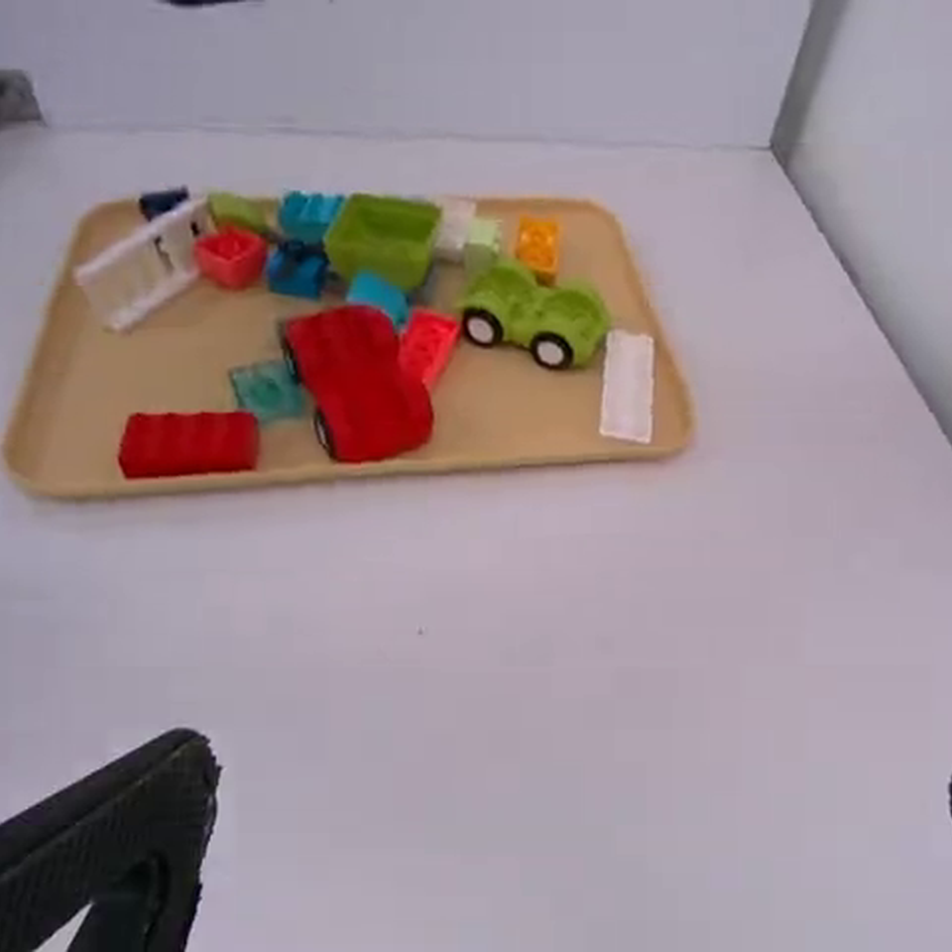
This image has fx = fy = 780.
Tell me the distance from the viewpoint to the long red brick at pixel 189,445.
15.7 inches
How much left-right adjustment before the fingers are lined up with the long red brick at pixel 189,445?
left 8.1 inches
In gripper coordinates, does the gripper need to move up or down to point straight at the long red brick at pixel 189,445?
down
